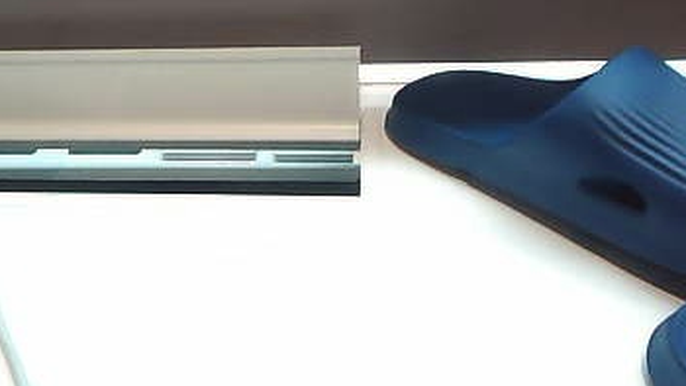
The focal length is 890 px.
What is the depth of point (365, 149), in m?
0.59
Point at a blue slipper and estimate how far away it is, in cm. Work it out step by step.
Pixel: (628, 157)
Edge pixels: (589, 242), (675, 74)
Span in pixels = √((675 − 589)² + (242 − 74)²) = 189 px
Real span ≈ 10.1 cm
Depth = focal length × real span ÷ span in pixels = 890 × 10.1 ÷ 189 = 47.6 cm
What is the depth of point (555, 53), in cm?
63.1
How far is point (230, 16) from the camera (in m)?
0.65
